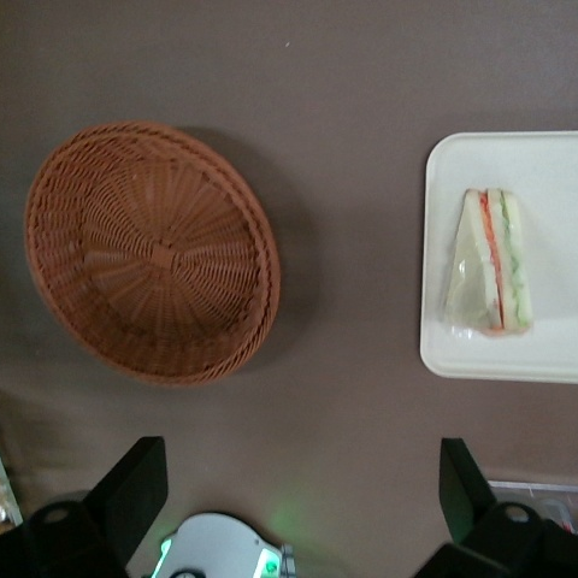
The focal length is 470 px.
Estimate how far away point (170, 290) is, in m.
0.551
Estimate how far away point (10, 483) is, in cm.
72.7
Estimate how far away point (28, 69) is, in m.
0.500
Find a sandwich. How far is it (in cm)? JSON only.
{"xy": [489, 301], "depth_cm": 43.6}
